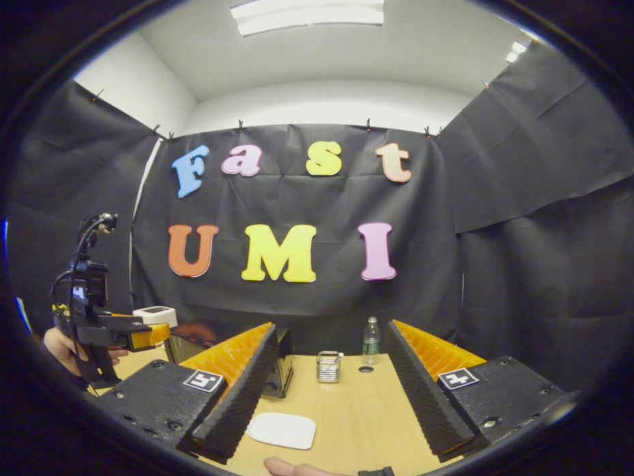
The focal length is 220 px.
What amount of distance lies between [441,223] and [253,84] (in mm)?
2722

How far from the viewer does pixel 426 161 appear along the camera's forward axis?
44.99 inches

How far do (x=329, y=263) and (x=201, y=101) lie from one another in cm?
291.2

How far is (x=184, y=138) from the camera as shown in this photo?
123.6 cm

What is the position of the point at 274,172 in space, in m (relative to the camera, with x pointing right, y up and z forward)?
(-0.241, 0.413, 1.158)

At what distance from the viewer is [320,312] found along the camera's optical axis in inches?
36.98

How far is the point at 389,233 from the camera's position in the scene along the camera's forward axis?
1.029 meters

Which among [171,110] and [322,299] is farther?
[171,110]

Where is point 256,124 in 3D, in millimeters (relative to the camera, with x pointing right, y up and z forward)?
(-436, 894, 1291)

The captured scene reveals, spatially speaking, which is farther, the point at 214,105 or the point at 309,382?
the point at 214,105

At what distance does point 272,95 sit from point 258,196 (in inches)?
66.84

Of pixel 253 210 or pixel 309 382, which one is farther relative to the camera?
pixel 253 210

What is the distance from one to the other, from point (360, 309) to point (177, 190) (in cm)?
128.7

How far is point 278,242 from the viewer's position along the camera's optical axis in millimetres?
1054

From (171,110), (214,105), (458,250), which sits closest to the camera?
(458,250)

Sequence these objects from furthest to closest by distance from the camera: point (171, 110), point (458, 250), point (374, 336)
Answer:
point (171, 110) > point (458, 250) > point (374, 336)

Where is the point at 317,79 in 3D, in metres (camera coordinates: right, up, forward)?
(-0.037, 2.215, 2.013)

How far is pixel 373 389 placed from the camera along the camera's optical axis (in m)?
0.473

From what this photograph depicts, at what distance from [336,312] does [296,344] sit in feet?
0.844

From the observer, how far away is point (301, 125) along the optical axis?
1.260 m

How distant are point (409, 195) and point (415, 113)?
54.38 inches

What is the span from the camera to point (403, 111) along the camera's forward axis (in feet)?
5.544

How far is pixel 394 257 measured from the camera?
99.0 cm
